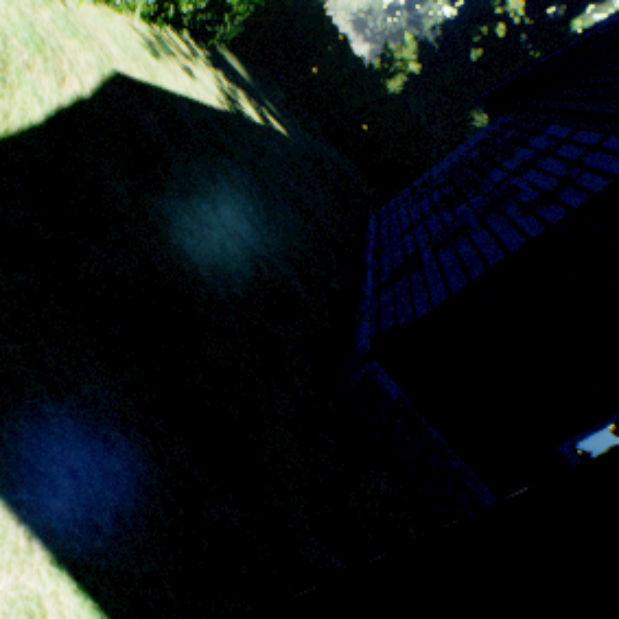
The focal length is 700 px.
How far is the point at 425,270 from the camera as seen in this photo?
32.3ft

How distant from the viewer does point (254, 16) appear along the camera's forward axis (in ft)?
61.6

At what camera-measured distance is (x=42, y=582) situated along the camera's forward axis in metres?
3.62

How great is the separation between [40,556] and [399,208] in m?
13.2

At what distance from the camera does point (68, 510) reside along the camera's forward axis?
4150mm

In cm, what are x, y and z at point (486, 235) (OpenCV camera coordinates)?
(202, -88, 922)

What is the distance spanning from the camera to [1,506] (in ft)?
12.1

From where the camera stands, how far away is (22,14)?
6.88m

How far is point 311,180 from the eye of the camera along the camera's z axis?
1498 cm

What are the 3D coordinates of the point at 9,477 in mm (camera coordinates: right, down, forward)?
(-1797, 1013, 3891)

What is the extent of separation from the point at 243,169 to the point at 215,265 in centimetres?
310

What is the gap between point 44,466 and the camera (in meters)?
4.21

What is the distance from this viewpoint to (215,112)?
37.6 feet

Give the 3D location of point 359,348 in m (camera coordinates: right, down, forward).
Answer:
(0.51, 0.47, 8.48)
